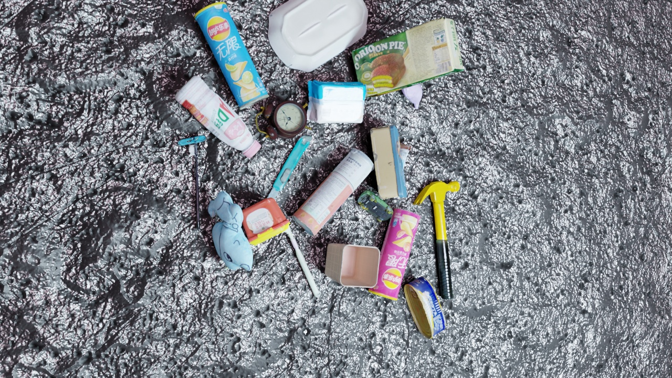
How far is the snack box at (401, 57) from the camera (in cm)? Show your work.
Edges: (355, 72), (458, 42)
Actual size parallel to the image plane ≈ 23.9 cm
Size in pixels = √((458 − 355)² + (72 − 42)²) = 107 px
Focal length ≈ 480 px
Distance from the camera = focal length × actual size / size in pixels = 480 × 23.9 / 107 = 107.2 cm
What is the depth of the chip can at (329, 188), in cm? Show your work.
Edges: (366, 155), (302, 227)
Actual size parallel to the image plane ≈ 22.0 cm
Size in pixels = √((366 − 302)² + (227 − 155)²) = 96 px
Distance from the camera = focal length × actual size / size in pixels = 480 × 22.0 / 96 = 110.0 cm
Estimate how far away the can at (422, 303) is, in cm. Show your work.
Edges: (414, 279), (435, 335)
Actual size parallel to the image plane ≈ 14.6 cm
Size in pixels = √((435 − 414)² + (335 − 279)²) = 60 px
Distance from the camera = focal length × actual size / size in pixels = 480 × 14.6 / 60 = 116.8 cm
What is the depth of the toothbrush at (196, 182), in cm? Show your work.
Edges: (193, 144), (196, 228)
Actual size parallel to the image plane ≈ 17.5 cm
Size in pixels = √((196 − 193)² + (228 − 144)²) = 84 px
Distance from the camera = focal length × actual size / size in pixels = 480 × 17.5 / 84 = 100.0 cm
